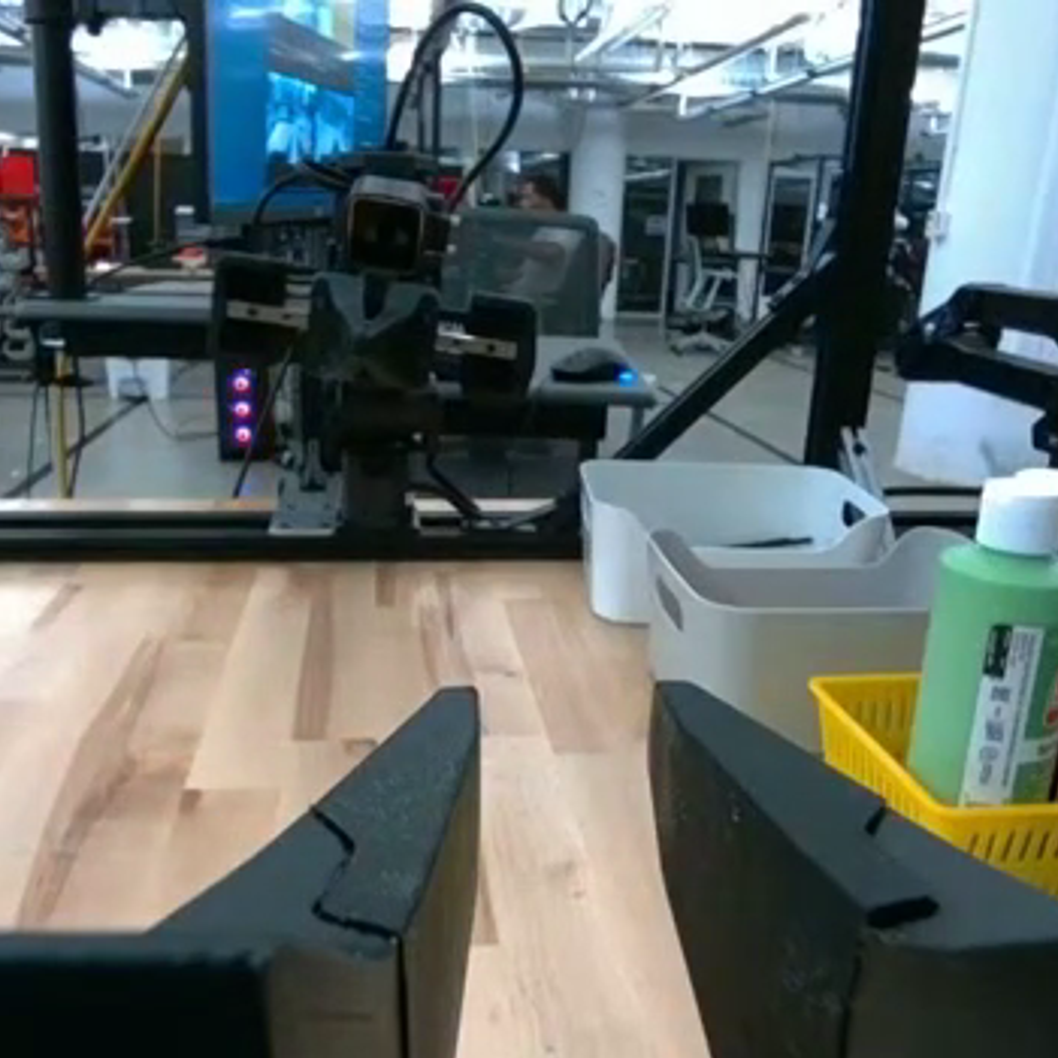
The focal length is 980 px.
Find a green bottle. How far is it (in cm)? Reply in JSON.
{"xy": [1017, 590], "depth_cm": 33.3}
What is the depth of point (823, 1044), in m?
0.07
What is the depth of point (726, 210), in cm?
459.7
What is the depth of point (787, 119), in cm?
442.1
